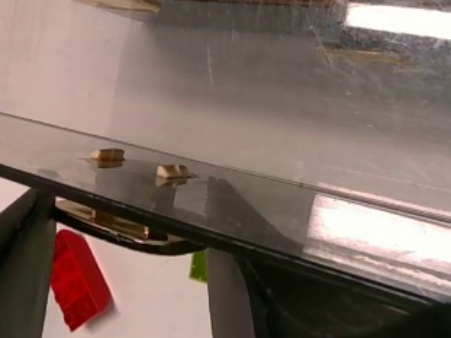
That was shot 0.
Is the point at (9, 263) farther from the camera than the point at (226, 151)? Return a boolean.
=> false
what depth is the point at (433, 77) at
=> Looks like 28.4 centimeters.
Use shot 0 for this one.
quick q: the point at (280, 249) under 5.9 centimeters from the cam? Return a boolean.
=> false
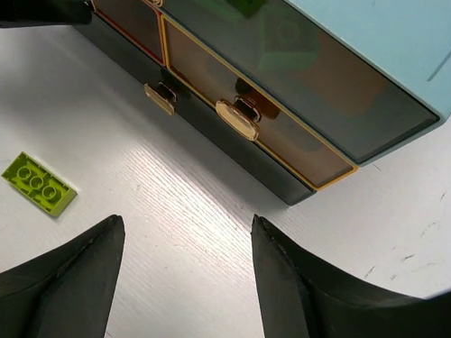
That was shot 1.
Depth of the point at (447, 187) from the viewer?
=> About 39.2 centimeters.
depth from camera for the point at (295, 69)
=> Depth: 17.2 centimeters.
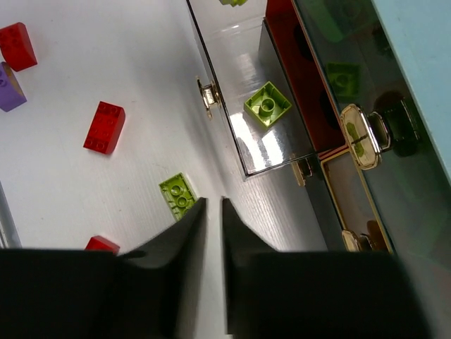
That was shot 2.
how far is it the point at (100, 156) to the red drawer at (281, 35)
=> About 26.4 centimeters apart.
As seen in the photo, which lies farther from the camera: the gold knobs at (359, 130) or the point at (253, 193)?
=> That's the point at (253, 193).
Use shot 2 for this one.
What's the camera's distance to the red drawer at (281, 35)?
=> I'd estimate 28.2 centimeters.
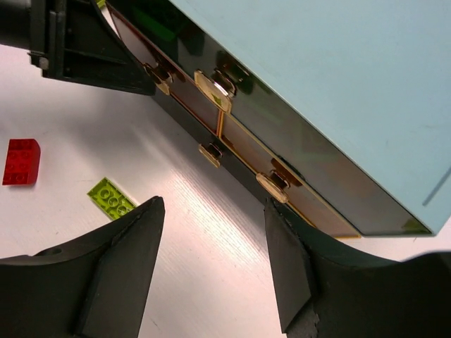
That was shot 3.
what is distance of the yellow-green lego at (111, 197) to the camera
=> 35.7 centimeters.
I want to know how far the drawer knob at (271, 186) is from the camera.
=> Maybe 25.4 centimeters.
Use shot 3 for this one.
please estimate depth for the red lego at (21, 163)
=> That's 35.9 centimeters.
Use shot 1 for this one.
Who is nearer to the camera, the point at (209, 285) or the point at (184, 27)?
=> It's the point at (184, 27).
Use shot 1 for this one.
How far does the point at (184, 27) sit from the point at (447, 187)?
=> Just about 33.4 centimeters.
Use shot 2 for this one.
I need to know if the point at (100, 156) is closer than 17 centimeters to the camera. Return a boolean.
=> false
